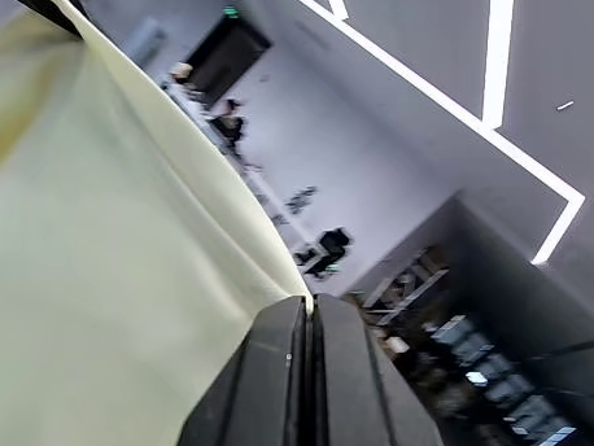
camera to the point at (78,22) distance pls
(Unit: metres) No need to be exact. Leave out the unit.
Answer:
0.18
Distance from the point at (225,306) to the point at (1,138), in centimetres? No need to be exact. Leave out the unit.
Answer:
14
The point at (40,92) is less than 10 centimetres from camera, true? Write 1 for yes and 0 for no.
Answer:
0
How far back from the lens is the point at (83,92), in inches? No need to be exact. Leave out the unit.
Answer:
7
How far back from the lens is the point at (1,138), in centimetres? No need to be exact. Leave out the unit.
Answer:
19
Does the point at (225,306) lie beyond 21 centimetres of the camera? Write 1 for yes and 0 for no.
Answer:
0
